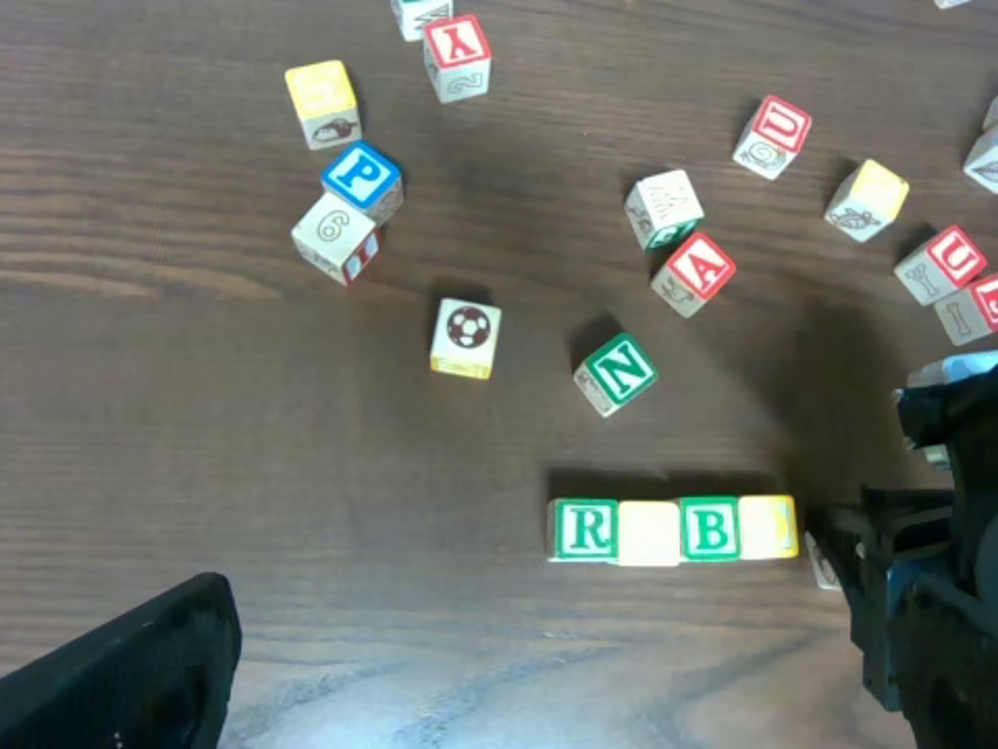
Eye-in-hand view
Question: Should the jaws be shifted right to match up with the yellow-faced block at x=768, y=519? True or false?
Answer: True

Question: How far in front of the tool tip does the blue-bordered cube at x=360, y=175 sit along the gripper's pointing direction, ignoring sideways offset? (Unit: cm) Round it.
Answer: ~28 cm

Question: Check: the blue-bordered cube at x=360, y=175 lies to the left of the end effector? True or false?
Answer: True

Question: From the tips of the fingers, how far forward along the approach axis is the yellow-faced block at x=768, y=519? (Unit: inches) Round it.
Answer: ~8 in

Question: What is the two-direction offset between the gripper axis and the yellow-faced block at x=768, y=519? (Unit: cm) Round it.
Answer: Right 10 cm, then down 14 cm

